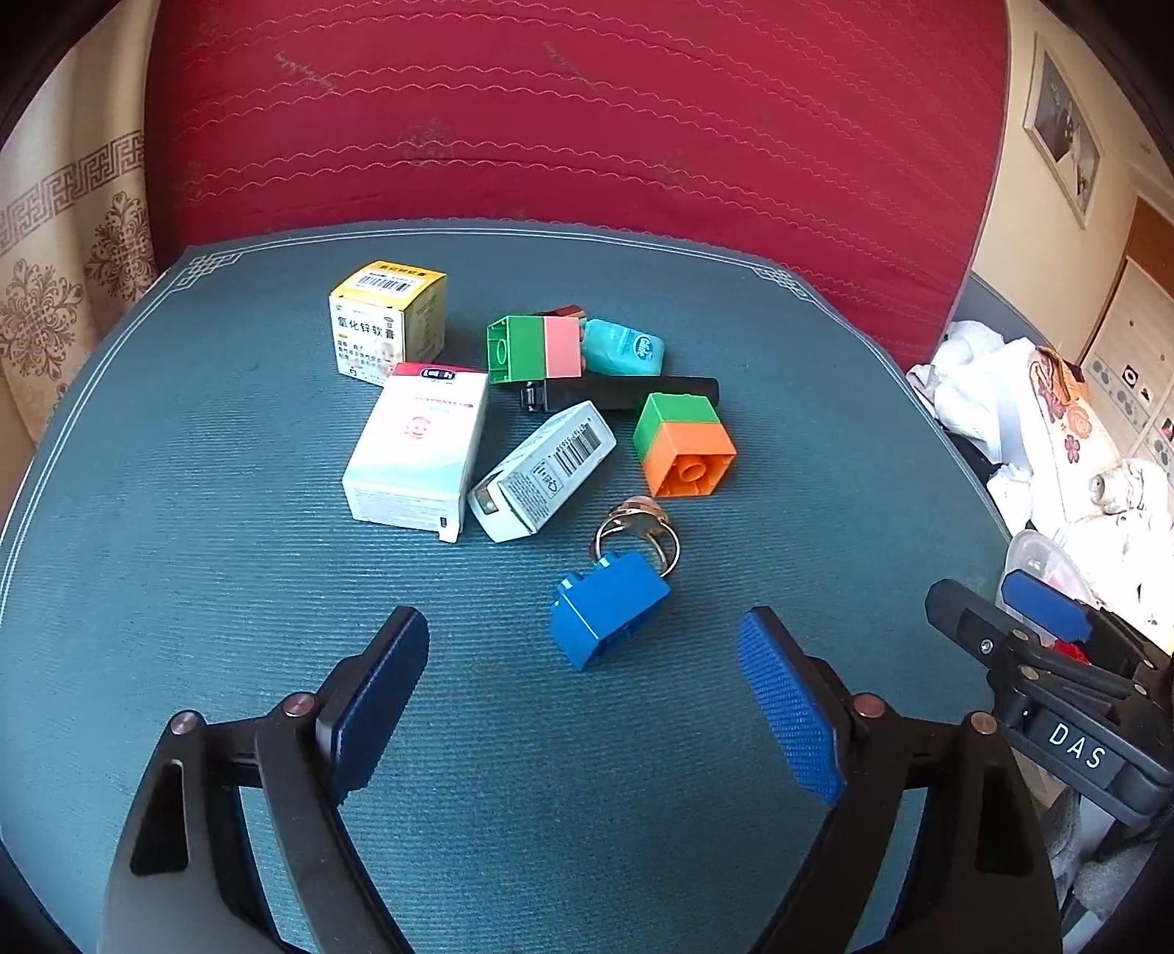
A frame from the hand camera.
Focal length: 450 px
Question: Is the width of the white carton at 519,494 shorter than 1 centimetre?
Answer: No

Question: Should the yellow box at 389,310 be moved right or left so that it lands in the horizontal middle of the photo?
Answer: Right

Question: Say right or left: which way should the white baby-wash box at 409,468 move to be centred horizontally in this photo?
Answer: Right

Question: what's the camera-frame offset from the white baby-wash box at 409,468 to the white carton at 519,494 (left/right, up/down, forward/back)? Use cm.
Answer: Right 4.1 centimetres; down 1.0 centimetres; forward 0.2 centimetres

